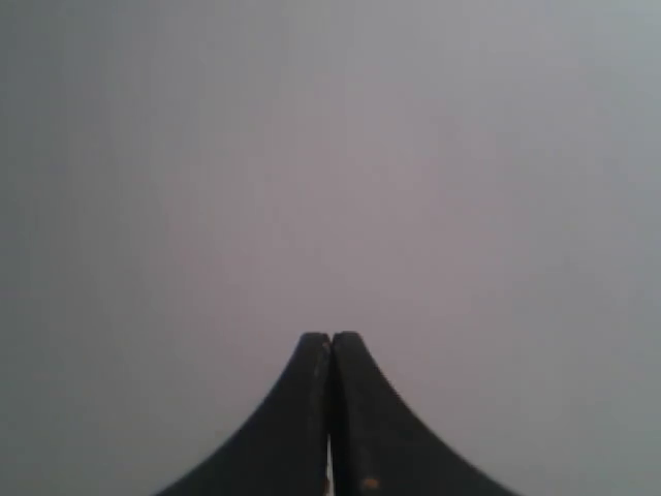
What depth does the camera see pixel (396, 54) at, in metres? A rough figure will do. 0.36 metres
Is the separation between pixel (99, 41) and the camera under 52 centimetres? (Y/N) Y
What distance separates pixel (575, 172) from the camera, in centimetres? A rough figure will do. 36 centimetres
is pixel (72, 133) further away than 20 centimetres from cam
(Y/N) Y
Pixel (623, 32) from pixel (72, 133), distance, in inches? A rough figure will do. 16 inches
